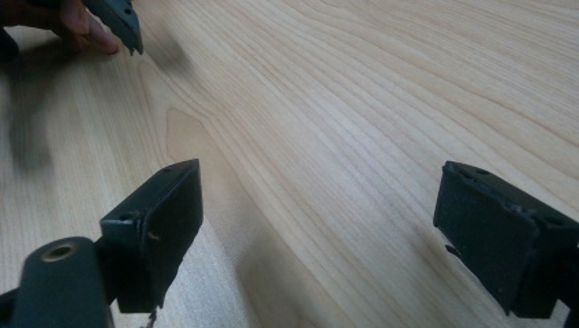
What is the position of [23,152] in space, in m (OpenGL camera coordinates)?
(-0.149, 0.006, -0.166)

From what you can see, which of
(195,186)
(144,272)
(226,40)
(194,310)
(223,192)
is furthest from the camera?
(226,40)

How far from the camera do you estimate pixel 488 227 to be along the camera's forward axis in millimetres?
71

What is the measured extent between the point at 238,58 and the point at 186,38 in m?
0.05

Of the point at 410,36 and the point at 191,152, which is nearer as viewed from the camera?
the point at 191,152

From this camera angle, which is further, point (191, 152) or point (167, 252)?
point (191, 152)

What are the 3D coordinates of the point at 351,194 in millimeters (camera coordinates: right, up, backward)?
(26, -13, -122)

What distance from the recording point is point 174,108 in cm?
16.8

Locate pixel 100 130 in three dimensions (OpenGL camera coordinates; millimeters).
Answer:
(-107, 19, -167)

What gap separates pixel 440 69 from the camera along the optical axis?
15.4 cm

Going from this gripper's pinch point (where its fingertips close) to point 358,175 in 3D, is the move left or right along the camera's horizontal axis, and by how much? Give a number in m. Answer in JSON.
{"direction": "right", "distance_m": 0.021}

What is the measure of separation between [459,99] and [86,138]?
0.20 meters

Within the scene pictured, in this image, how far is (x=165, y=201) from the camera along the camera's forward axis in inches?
2.72

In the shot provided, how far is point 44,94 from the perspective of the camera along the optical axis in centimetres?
19.4

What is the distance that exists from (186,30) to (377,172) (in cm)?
17.3

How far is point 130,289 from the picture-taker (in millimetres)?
63

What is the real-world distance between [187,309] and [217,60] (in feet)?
0.47

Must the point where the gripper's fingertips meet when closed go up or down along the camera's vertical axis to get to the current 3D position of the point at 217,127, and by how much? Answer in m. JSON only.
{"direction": "up", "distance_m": 0.025}

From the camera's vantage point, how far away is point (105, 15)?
0.502 feet

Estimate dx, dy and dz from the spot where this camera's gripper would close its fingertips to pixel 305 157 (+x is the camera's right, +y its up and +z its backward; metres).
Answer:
(-0.001, 0.009, -0.023)

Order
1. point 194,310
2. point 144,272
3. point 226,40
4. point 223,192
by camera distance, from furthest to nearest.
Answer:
point 226,40 > point 223,192 > point 194,310 > point 144,272

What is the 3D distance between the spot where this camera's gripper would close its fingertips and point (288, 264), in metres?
0.03

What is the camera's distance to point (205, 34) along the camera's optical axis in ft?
0.68

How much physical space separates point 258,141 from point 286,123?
0.054 ft

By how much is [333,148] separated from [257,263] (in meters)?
0.06

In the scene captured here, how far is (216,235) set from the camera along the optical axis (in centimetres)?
12.1

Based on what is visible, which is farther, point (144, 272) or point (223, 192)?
point (223, 192)
